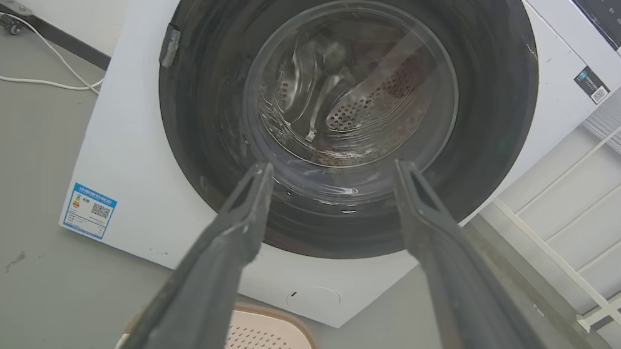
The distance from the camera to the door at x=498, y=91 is 368 millimeters.
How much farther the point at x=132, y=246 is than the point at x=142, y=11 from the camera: 236 millimeters.
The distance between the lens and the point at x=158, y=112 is 445 millimeters.
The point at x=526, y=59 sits 335 millimeters from the camera.
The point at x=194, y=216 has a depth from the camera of 552 millimeters.
